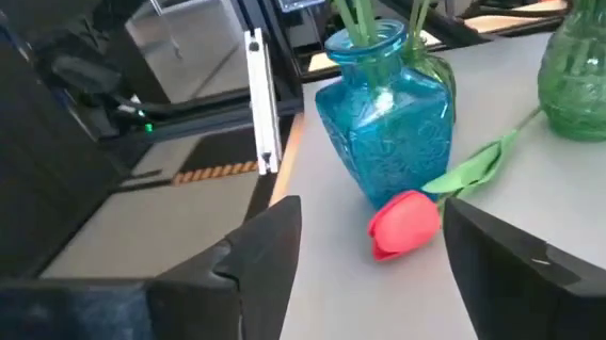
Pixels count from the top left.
Input: Would a straight approach by the gripper miss the blue vase @ (385, 109) by more than 3 centimetres? Write 1 for yes and 0 for no.
Output: 0
Input: Looking at this image, is the small green vase @ (601, 75) placed to the right or the left of the blue vase @ (385, 109)?
Output: right
Input: For a robot that picked up the red tulip @ (403, 227), which way would it carry it to reach the small green vase @ (601, 75), left or right in the frame?
Output: right
Input: What vertical direction in the picture is the blue vase @ (385, 109) from the red tulip @ (403, 227), up or down?
Output: up
